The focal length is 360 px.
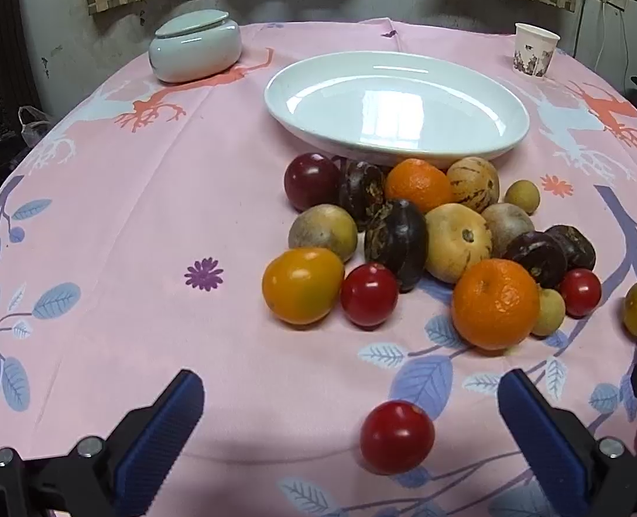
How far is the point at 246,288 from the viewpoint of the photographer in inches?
8.16

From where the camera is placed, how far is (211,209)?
0.828 ft

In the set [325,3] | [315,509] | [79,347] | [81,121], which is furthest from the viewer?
[325,3]

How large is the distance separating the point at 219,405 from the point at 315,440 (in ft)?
0.161

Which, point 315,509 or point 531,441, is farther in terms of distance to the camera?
point 315,509

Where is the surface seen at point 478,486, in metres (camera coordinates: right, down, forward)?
(0.069, 0.102, 0.125)

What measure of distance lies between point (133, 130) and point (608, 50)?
1.488 meters

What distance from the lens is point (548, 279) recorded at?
0.179 metres

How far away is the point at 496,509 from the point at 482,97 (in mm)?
387

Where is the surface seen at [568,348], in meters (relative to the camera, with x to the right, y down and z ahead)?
(0.144, 0.052, 0.167)

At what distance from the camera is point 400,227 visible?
18.3 centimetres

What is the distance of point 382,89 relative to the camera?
368mm

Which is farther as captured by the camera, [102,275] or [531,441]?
[102,275]

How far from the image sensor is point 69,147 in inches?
12.84

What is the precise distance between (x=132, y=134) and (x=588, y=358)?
44.0 cm

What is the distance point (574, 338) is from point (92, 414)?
0.277 meters

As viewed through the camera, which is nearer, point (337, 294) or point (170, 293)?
point (337, 294)

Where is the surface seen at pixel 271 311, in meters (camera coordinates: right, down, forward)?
(-0.024, 0.027, 0.180)

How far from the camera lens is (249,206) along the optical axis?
25.3 centimetres

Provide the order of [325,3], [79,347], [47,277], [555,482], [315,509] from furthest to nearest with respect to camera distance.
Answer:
[325,3]
[47,277]
[79,347]
[315,509]
[555,482]

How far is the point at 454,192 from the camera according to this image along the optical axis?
0.735 feet

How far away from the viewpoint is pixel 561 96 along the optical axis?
39.0 cm

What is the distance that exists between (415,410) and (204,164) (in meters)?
0.251
